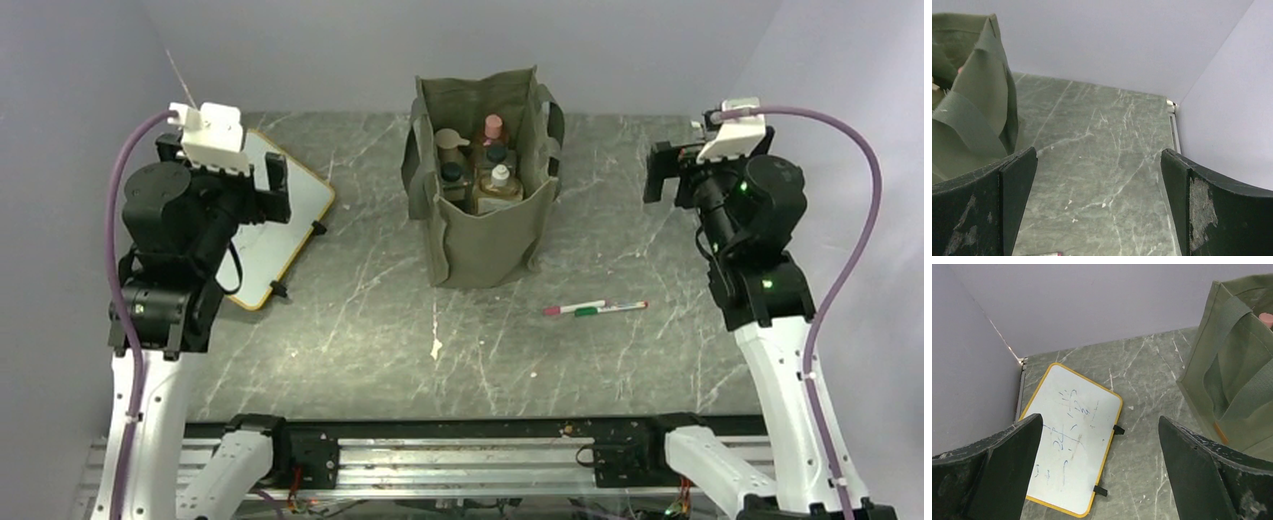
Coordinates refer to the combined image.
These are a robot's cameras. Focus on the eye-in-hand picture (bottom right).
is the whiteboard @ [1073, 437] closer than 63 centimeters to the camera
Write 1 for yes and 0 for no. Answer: 1
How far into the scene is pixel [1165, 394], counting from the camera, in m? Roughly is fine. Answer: Approx. 0.58 meters
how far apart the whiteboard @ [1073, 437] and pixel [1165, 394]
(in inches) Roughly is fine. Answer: Approx. 11 inches
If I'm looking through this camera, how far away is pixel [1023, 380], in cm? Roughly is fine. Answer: Approx. 69 centimeters
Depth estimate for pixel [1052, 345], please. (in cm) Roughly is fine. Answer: Approx. 72 centimeters
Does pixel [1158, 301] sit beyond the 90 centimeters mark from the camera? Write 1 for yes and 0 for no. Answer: 0
